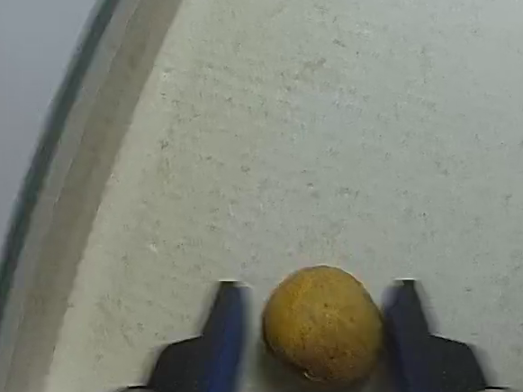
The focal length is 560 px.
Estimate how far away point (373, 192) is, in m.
0.134
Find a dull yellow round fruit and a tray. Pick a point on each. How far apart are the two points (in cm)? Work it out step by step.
Dull yellow round fruit: pixel (320, 317), depth ≈ 10.7 cm
Tray: pixel (425, 4), depth ≈ 14.2 cm
Gap across the image ≈ 7.7 cm
Depth gap = 14.2 - 10.7 = 3.5 cm
Distance = sqrt(gap across the image^2 + depth gap^2) = sqrt(7.7^2 + 3.5^2) = 8.5 cm
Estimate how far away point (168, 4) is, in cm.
13.9
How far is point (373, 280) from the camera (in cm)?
13.0
